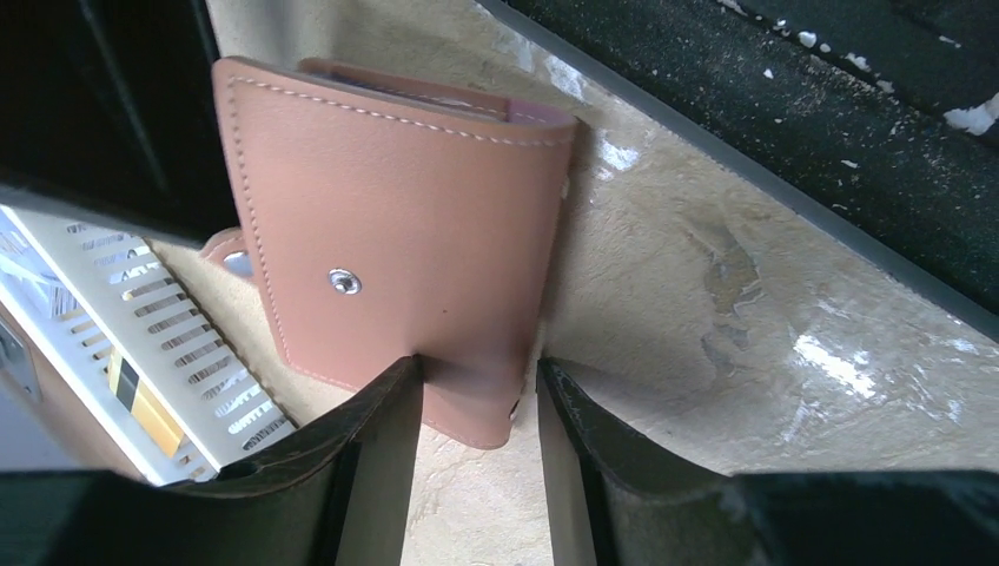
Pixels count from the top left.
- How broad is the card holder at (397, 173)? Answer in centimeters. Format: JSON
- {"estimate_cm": 7.8}
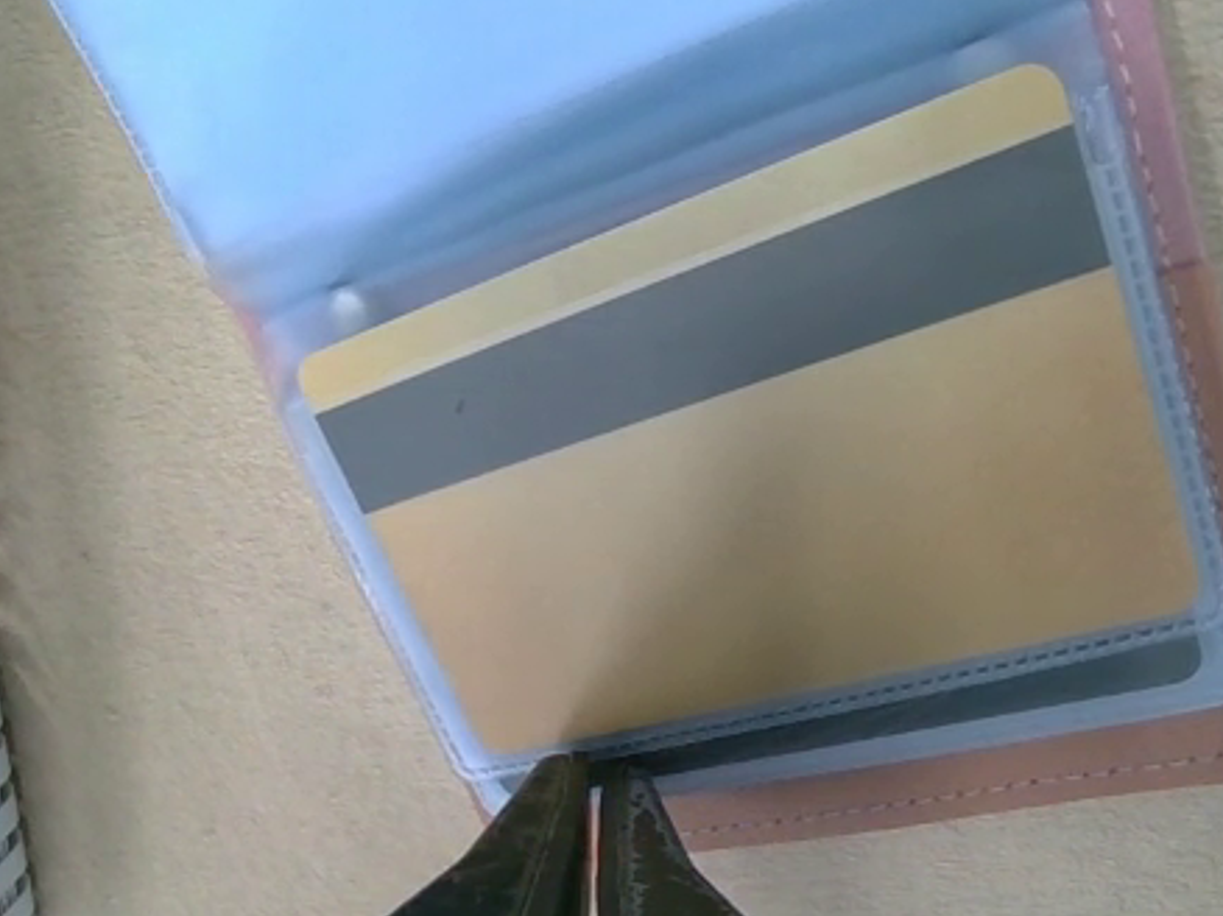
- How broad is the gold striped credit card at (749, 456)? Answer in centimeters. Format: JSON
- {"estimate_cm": 5.4}
